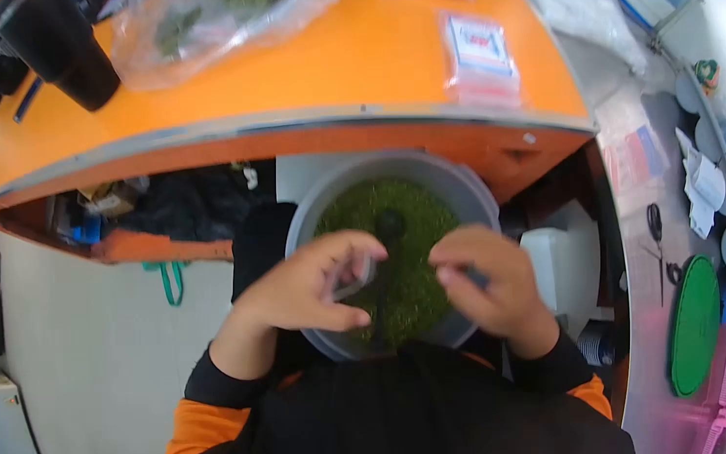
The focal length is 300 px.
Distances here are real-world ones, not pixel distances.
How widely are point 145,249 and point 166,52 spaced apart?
38.16 inches

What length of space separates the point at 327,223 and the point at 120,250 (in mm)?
1089

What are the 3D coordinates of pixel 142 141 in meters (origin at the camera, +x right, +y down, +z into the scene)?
(-0.251, -0.096, 0.264)

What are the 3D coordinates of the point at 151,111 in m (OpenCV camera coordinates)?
(-0.237, -0.129, 0.257)

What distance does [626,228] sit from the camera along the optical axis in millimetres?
275

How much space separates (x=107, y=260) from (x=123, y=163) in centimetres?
109.7

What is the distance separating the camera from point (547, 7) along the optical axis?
13.07 inches

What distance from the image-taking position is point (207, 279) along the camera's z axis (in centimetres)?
107.1

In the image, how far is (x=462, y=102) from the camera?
261mm

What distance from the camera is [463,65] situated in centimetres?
25.6

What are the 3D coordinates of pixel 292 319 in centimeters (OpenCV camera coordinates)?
(-5.6, 7.3, 22.5)

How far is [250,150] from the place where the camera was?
0.296 m

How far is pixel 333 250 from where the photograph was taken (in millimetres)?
246

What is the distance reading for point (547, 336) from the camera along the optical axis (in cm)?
21.8

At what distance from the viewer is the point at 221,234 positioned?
0.959 meters
